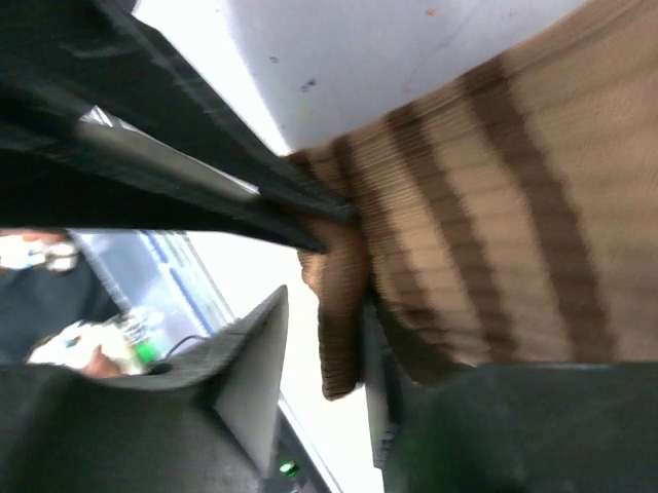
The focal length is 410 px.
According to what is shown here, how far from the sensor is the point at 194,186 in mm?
85

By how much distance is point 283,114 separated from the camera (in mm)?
136

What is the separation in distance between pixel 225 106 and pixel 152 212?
0.026 metres

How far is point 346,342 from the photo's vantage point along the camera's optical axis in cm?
12.8

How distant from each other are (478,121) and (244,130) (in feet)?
0.166

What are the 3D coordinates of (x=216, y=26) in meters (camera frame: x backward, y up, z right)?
(-0.138, 0.075, -0.042)

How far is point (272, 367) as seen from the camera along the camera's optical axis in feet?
0.366

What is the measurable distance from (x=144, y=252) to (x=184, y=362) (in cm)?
34.3

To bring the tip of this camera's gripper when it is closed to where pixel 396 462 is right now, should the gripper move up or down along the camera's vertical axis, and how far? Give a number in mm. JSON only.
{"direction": "down", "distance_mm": 17}

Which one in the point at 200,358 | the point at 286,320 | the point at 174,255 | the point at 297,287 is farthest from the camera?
the point at 174,255

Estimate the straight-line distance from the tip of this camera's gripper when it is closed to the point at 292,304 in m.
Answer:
0.063

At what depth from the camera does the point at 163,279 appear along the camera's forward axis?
379 millimetres

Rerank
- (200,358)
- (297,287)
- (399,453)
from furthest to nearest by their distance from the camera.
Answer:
(297,287) → (200,358) → (399,453)

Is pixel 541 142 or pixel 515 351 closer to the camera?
pixel 541 142

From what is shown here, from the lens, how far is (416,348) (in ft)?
0.287

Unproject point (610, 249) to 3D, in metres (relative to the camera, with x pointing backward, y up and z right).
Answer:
(-0.076, -0.001, 0.052)

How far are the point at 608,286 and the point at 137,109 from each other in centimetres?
9.5

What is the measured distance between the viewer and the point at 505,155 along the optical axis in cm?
8.5

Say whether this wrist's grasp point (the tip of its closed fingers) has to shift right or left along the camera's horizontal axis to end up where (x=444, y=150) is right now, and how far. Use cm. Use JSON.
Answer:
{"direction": "right", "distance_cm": 3.1}

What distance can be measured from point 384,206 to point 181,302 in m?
0.303

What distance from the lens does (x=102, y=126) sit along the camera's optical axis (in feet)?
0.242

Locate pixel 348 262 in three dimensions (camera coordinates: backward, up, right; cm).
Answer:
(-12.1, -0.5, 0.3)

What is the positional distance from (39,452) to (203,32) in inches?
5.89

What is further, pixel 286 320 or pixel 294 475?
pixel 294 475

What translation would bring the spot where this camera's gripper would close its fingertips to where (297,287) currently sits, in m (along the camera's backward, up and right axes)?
(-0.044, -0.002, -0.014)

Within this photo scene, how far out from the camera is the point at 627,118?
6.6 centimetres

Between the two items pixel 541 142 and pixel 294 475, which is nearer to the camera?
pixel 541 142
